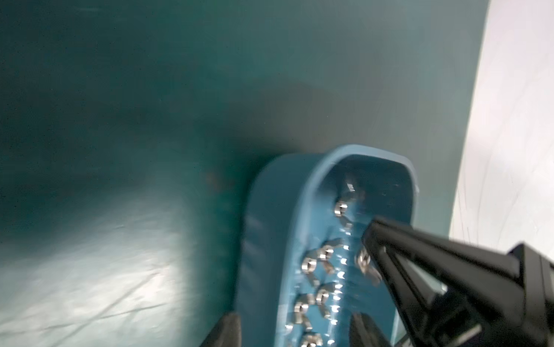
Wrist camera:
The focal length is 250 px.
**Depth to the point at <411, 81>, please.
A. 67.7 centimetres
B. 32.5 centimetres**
B

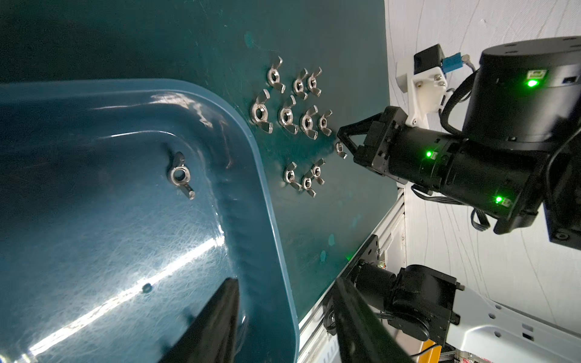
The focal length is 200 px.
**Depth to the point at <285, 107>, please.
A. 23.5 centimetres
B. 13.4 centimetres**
A

